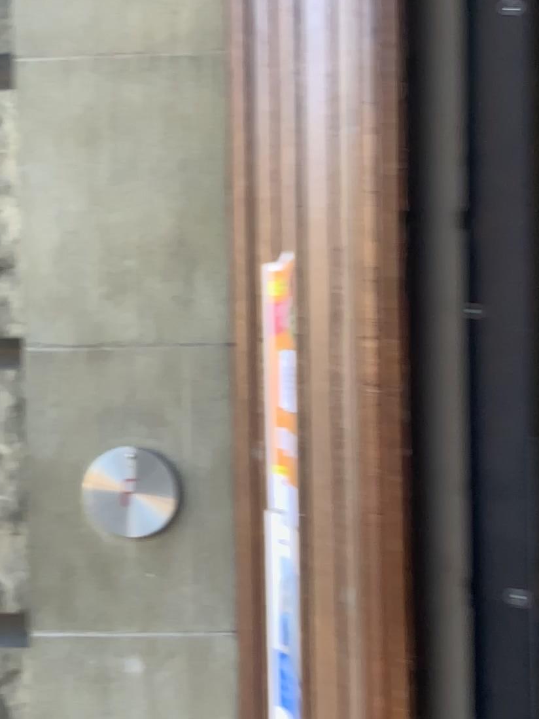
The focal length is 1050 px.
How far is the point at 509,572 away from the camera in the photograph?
53 cm

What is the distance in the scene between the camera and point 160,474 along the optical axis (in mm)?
1830

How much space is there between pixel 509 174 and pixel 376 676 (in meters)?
0.27

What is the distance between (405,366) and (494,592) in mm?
122

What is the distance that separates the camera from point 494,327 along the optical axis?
0.53 m

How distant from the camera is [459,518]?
52 cm

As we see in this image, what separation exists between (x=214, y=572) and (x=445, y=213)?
1392mm

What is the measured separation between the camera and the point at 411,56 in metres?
0.53

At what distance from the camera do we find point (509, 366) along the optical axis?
52cm

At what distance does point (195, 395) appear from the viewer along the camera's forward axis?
72.5 inches

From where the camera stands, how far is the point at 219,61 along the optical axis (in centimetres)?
173

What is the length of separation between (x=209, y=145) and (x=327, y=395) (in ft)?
4.04

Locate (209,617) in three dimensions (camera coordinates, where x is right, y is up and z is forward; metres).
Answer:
(-0.11, -0.45, 1.84)

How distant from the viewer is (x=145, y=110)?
184 centimetres

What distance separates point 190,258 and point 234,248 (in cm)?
89

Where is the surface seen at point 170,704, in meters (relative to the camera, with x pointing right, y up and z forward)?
(-0.17, -0.61, 1.83)

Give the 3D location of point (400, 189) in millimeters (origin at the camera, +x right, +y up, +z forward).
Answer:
(64, 83, 524)
